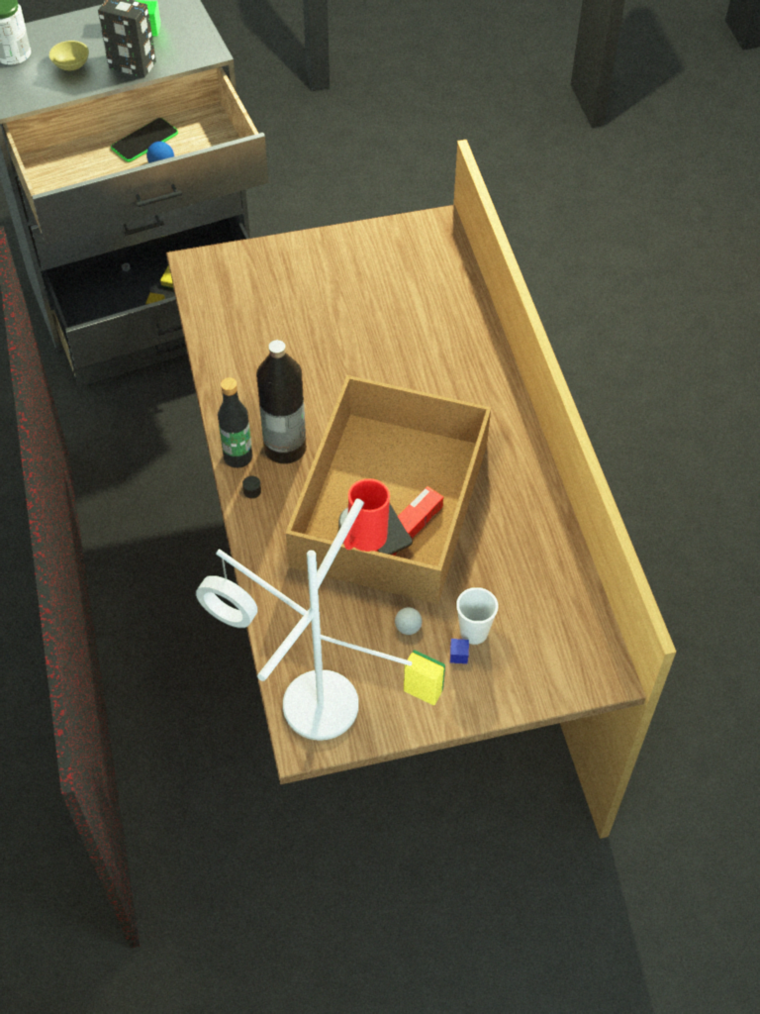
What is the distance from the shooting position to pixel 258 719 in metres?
3.270

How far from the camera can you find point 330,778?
318.6 centimetres

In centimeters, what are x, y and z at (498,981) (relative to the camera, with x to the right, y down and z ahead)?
(24.6, 98.8, 293.0)

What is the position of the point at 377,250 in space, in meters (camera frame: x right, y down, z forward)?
(-0.006, -0.587, 3.220)

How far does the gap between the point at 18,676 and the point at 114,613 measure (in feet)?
0.890

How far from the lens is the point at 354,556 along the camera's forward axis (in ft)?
8.619

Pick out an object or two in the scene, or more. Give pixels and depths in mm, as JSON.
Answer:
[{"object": "cap", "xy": [251, 487], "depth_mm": 2802}, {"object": "block", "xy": [459, 651], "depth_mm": 2588}]

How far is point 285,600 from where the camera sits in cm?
229.5

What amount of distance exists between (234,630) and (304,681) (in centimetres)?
86.1

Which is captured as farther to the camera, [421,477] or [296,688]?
[421,477]

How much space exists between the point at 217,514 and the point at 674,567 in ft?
3.812

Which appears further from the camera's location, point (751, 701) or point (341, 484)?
point (751, 701)

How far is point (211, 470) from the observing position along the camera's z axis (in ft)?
12.064

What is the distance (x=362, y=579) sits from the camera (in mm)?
2688

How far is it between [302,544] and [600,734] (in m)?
0.784

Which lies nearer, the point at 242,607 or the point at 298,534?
the point at 242,607

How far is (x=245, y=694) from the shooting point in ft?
10.847

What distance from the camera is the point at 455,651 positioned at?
2.588m
